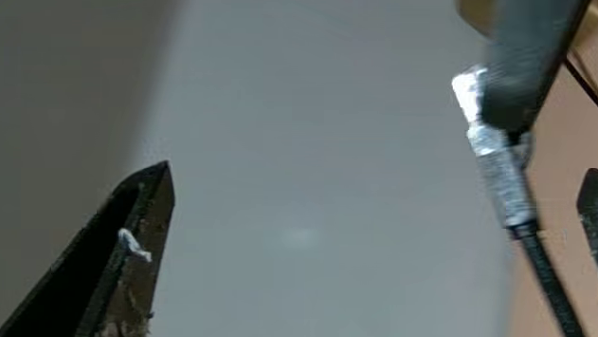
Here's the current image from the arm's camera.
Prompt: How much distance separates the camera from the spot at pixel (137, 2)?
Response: About 53.6 cm

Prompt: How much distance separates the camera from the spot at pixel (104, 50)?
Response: About 51.4 cm

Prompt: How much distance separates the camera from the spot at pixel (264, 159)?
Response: About 54.7 cm

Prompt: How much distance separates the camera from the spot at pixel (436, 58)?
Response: About 65.3 cm

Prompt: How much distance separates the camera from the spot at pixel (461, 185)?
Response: About 62.7 cm

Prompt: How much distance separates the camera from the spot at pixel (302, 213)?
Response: About 54.9 cm

